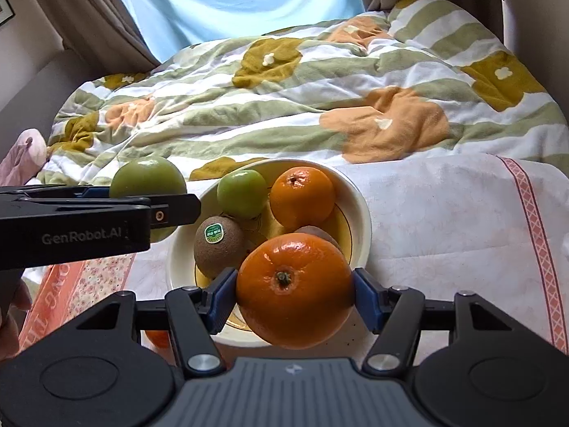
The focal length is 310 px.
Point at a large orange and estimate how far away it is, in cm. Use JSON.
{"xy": [293, 286], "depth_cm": 11.5}
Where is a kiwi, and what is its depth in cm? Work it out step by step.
Pixel: (221, 247)
Endpoints: (193, 251), (244, 241)
Apparent size = sqrt((244 - 193)^2 + (251 - 241)^2) = 52 px
Real size: about 5.0 cm
Depth = focal length * real size / apparent size = 310 * 5.0 / 52 = 29.8 cm
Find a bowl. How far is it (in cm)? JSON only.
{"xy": [348, 224], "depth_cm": 28.8}
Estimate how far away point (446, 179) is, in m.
0.295
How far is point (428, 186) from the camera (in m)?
0.297
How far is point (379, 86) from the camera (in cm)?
70.2
